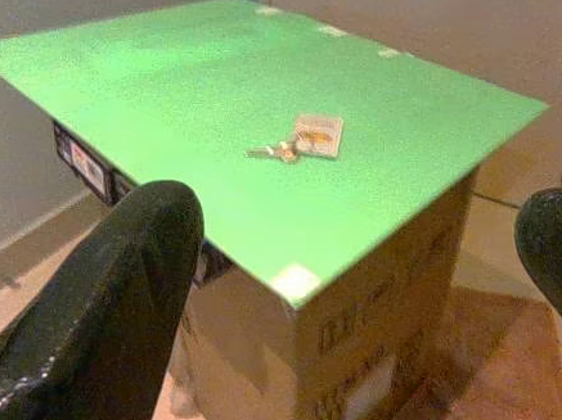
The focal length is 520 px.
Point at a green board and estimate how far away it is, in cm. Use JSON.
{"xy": [174, 89], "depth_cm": 60.1}
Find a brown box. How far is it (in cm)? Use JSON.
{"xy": [299, 387], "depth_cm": 52.3}
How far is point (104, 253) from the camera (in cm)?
7.2
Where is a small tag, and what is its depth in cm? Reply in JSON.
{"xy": [317, 130], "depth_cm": 53.7}
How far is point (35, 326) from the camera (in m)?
0.061
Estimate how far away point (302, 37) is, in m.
0.791
